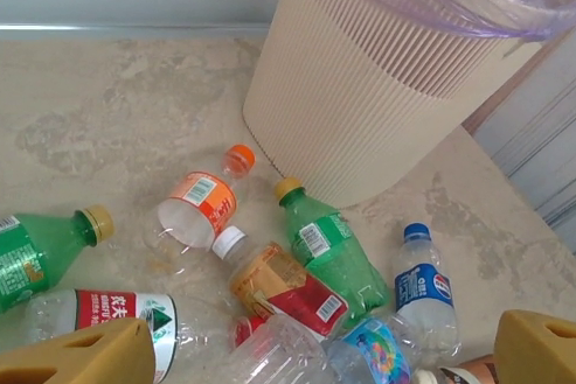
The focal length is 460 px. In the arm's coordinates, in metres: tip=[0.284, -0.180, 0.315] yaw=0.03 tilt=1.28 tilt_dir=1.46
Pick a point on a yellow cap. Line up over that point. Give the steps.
Yellow cap: at (96, 214)
Spot straight below the gripper: below the image
Error right in the image ≈ -0.081 m
Error up in the image ≈ 0.187 m
Image right, in the arm's axes = (cos(yaw), sin(yaw)) = (cos(0.03), sin(0.03)) = (1.000, 0.030)
Image up, in the arm's axes = (-sin(yaw), cos(yaw)) = (-0.030, 1.000)
Move = error right × image right + error up × image up = -0.081 × (1.000, 0.030) + 0.187 × (-0.030, 1.000) = (-0.087, 0.185) m
New position = tip + move = (0.284, -0.180) + (-0.087, 0.185) = (0.197, 0.005) m
Distance to move = √((-0.087)² + 0.185²) = 0.204 m
Lined up already (within 0.02 m)? 0.204 ≥ 0.02, so no
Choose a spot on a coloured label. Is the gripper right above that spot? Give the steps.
Coloured label: at (2, 246)
Spot straight below the gripper: below the image
Error right in the image ≈ -0.125 m
Error up in the image ≈ 0.133 m
Image right, in the arm's axes = (cos(yaw), sin(yaw)) = (cos(0.03), sin(0.03)) = (1.000, 0.030)
Image up, in the arm's axes = (-sin(yaw), cos(yaw)) = (-0.030, 1.000)
Move = error right × image right + error up × image up = -0.125 × (1.000, 0.030) + 0.133 × (-0.030, 1.000) = (-0.129, 0.129) m
New position = tip + move = (0.284, -0.180) + (-0.129, 0.129) = (0.155, -0.051) m
Distance to move = √((-0.129)² + 0.129²) = 0.182 m
Lined up (within 0.02 m)? 0.182 ≥ 0.02, so no
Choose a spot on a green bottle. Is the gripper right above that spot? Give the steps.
Green bottle: at (325, 245)
Spot straight below the gripper: below the image
Error right in the image ≈ 0.117 m
Error up in the image ≈ 0.212 m
Image right, in the arm's axes = (cos(yaw), sin(yaw)) = (cos(0.03), sin(0.03)) = (1.000, 0.030)
Image up, in the arm's axes = (-sin(yaw), cos(yaw)) = (-0.030, 1.000)
Move = error right × image right + error up × image up = 0.117 × (1.000, 0.030) + 0.212 × (-0.030, 1.000) = (0.111, 0.216) m
New position = tip + move = (0.284, -0.180) + (0.111, 0.216) = (0.395, 0.036) m
Distance to move = √(0.111² + 0.216²) = 0.243 m
Lined up (within 0.02 m)? 0.243 ≥ 0.02, so no
